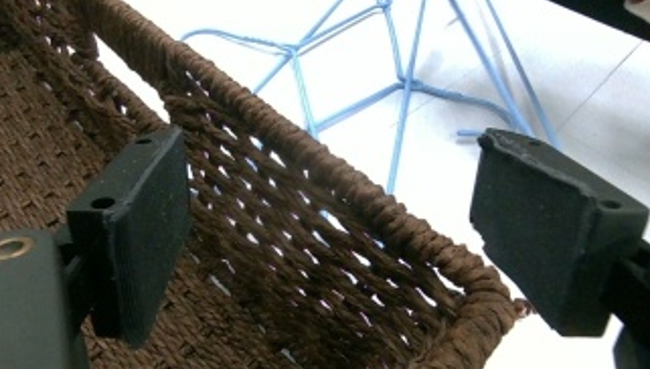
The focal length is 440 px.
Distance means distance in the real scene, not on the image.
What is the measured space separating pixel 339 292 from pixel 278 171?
48 mm

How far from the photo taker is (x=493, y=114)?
1.227 feet

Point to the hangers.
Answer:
(401, 84)

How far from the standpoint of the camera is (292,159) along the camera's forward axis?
145mm

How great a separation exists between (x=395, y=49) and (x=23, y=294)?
0.400m

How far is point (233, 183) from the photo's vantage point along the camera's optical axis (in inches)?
6.95

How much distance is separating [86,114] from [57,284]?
25.2 centimetres

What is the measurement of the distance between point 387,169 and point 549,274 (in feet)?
0.735

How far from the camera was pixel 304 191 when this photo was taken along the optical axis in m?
0.147

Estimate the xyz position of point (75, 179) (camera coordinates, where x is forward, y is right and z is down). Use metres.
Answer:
(0.251, -0.147, -0.003)

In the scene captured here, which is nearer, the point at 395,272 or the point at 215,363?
the point at 395,272

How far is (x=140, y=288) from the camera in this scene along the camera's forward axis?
0.079 metres

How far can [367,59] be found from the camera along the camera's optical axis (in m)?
0.402

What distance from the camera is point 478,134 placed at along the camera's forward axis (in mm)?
352

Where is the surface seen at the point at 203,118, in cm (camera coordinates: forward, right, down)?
(17.6, -4.9, -2.6)

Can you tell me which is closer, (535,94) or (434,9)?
(535,94)

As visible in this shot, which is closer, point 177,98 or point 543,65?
point 177,98

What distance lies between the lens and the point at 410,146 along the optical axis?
0.329 meters
